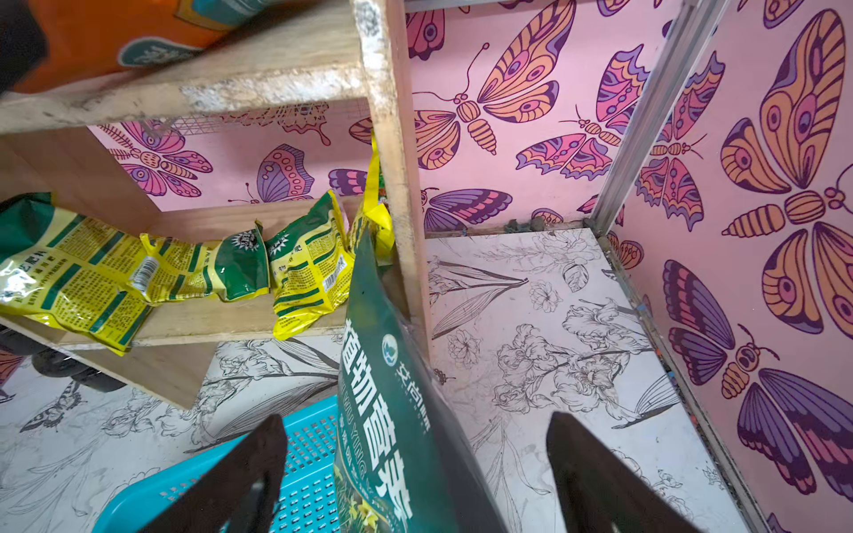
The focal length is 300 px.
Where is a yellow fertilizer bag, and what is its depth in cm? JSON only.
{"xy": [309, 254], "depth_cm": 31.9}
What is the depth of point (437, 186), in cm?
61.9
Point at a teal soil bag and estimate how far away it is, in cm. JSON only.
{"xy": [410, 483], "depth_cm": 15.8}
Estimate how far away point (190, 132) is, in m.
0.523
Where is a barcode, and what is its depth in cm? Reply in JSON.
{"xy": [330, 280], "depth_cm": 29.5}
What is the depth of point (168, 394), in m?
0.436
